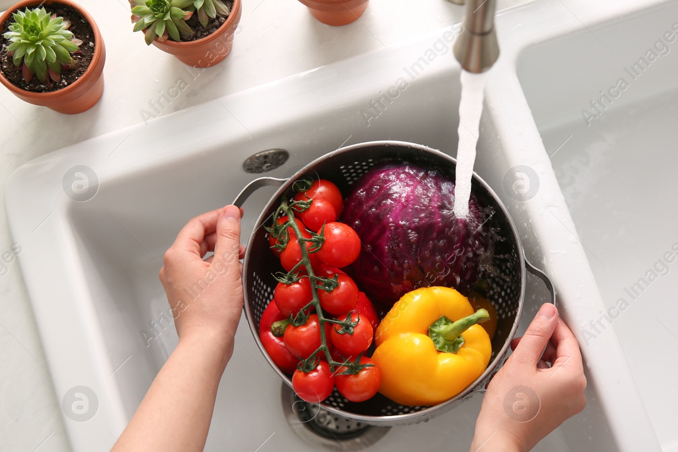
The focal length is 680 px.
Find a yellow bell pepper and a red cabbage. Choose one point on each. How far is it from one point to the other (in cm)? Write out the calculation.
Yellow bell pepper: pixel (430, 346), depth ~ 50.9 cm
Red cabbage: pixel (414, 233), depth ~ 54.2 cm
Gap in the image plane ~ 8.8 cm
Depth gap = 54.2 - 50.9 = 3.3 cm
Distance = sqrt(gap in the image plane**2 + depth gap**2) = sqrt(8.8**2 + 3.3**2) = 9.4 cm
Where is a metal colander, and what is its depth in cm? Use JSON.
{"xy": [345, 178], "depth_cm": 58.1}
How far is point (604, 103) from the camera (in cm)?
67.6
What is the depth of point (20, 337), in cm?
55.9
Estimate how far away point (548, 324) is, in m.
0.514
